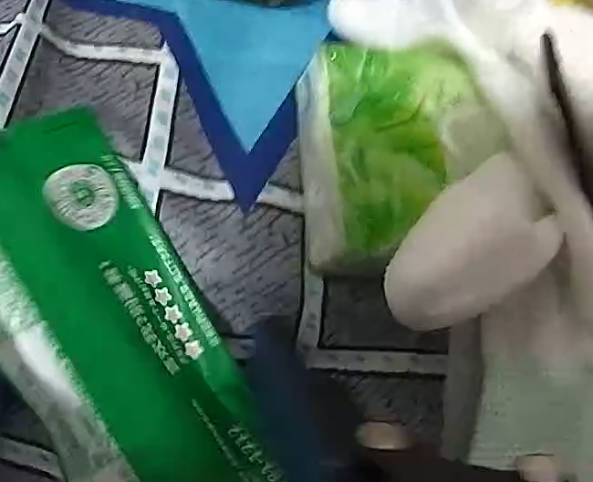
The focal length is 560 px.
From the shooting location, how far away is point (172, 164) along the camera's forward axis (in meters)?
0.132

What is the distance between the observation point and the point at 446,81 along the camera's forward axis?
12.3 centimetres

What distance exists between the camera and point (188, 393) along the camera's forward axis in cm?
10.7

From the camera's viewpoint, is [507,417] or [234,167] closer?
[507,417]

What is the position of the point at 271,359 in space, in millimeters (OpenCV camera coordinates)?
(-4, 23, 109)

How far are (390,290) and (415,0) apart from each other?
7.2 centimetres

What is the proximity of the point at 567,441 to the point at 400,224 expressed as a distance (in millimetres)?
63

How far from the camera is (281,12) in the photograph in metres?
0.160

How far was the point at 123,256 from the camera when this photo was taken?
109 mm

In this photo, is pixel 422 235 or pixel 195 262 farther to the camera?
pixel 195 262

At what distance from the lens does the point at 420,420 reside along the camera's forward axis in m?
0.128

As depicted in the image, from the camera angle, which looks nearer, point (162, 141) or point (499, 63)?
point (499, 63)

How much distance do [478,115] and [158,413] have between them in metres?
0.091

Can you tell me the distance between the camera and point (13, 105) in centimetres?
12.4

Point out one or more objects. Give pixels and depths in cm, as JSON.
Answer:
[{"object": "green packet", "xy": [109, 356], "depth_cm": 10.1}, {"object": "white cloth", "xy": [511, 119], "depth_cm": 11.1}, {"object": "light-green tissue pack", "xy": [392, 164], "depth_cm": 12.1}]

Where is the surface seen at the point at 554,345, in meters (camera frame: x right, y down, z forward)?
(0.056, 0.022, 0.109)

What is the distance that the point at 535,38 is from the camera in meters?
0.112

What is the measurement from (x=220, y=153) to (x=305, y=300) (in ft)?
0.136
